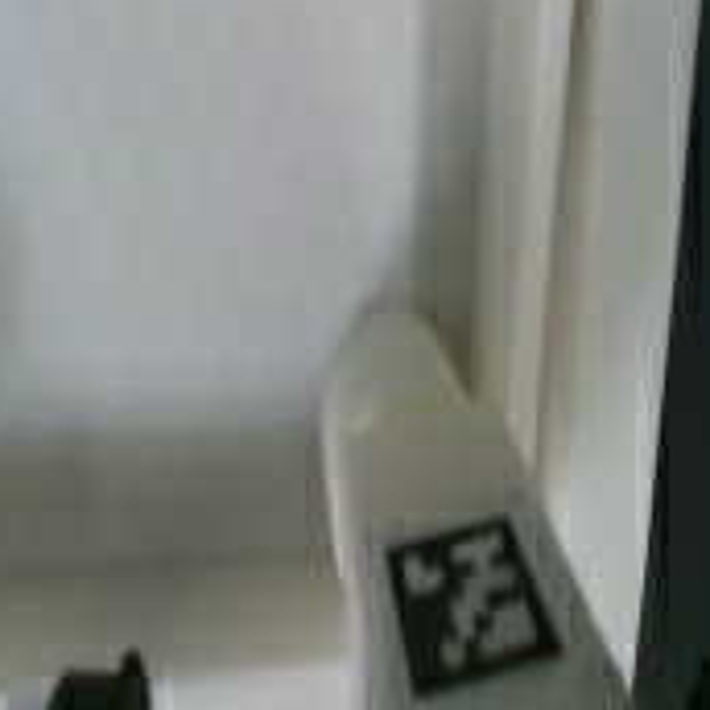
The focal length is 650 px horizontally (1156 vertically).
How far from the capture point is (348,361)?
143 mm

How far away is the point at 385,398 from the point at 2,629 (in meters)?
0.089

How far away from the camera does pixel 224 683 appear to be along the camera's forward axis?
130 millimetres

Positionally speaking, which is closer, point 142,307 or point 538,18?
point 538,18

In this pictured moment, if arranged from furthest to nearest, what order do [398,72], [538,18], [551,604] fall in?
1. [398,72]
2. [538,18]
3. [551,604]

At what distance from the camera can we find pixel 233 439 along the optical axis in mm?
154

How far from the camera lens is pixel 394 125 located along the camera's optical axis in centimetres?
14.6

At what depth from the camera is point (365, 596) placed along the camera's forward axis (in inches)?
3.58

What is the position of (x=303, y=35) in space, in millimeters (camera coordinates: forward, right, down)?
(140, -11, -38)

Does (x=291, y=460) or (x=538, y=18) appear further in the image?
(x=291, y=460)

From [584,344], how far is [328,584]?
64mm

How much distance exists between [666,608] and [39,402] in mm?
165

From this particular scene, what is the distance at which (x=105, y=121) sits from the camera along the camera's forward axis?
5.40 inches

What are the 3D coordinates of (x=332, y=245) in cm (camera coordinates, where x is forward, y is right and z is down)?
(14.9, -0.5, -1.4)

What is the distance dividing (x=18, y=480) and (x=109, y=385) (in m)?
0.024

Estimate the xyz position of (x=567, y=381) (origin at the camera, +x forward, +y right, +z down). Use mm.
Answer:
(133, 44, 3)

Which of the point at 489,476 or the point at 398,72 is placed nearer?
the point at 489,476

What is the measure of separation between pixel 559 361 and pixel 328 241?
2.08 inches

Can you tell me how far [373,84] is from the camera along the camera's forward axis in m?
0.143

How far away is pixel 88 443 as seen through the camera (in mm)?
149

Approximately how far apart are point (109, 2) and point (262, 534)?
74 mm

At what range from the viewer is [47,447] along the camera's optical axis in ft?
0.485

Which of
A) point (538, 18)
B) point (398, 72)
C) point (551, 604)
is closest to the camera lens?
point (551, 604)
